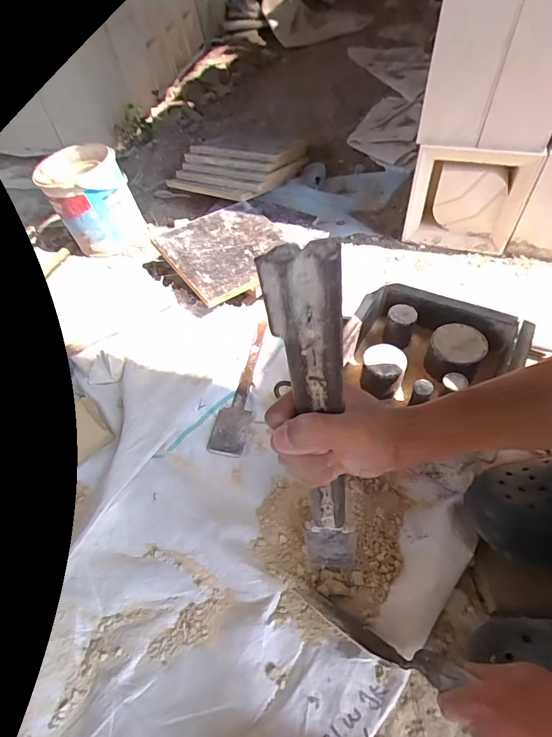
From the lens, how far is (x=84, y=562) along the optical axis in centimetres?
51.1

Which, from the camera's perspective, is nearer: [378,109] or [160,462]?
[160,462]

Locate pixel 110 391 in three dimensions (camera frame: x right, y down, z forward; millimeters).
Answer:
(-292, 41, 670)

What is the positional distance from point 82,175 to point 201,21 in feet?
3.079

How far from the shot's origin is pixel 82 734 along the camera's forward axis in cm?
40.3

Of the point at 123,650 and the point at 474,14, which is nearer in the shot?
the point at 123,650

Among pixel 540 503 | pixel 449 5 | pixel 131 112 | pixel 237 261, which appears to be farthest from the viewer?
pixel 131 112

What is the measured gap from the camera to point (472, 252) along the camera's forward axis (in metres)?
0.789

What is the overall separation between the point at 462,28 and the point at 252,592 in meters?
0.825

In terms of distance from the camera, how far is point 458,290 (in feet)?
2.487

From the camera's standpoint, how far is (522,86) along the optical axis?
57.9 centimetres

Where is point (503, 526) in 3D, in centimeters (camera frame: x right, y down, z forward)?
(26.1, 18.0, 43.6)

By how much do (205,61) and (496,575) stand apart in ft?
5.687

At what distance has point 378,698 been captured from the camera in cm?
39.4

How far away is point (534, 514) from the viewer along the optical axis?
1.404 ft

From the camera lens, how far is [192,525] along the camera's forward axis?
20.33 inches

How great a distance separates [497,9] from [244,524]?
0.793m

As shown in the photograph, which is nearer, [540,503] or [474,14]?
[540,503]

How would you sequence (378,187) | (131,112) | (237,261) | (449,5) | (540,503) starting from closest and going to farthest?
1. (540,503)
2. (449,5)
3. (237,261)
4. (378,187)
5. (131,112)

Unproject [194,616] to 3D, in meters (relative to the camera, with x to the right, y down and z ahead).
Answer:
(-0.100, 0.306, 0.470)

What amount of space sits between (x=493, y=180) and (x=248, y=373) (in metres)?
0.565

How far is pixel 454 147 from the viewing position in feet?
2.170

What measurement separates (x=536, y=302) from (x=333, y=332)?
713 mm
